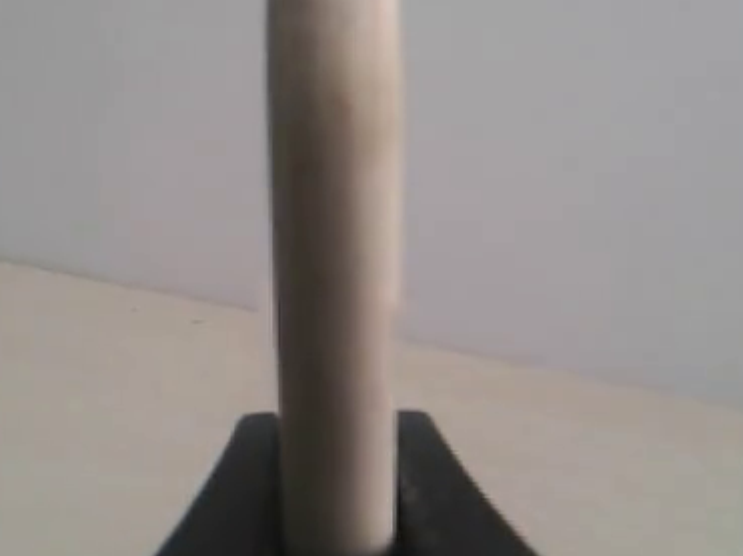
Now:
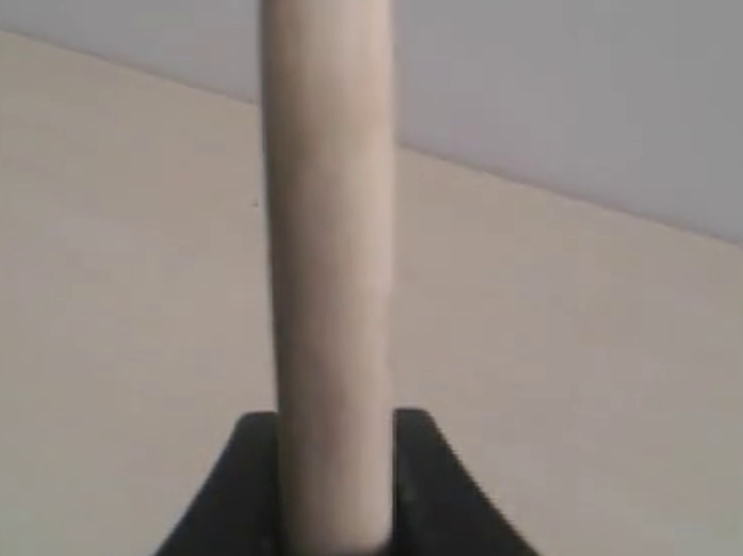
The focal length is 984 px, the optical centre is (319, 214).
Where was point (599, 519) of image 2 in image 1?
out of view
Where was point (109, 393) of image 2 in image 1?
out of view
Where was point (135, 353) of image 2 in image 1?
out of view
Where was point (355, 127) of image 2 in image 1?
moved
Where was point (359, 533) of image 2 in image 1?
moved
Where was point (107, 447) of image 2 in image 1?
out of view
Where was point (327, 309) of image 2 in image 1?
moved
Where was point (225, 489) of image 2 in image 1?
on the gripper
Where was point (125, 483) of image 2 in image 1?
out of view
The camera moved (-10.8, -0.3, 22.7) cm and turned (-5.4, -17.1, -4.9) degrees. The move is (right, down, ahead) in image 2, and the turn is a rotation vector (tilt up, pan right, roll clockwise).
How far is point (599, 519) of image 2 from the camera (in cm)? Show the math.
In image 1: out of view, so can't triangulate
Depth ≈ 29.3 cm
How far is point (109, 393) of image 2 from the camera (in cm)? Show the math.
In image 1: out of view, so can't triangulate
Depth ≈ 31.4 cm
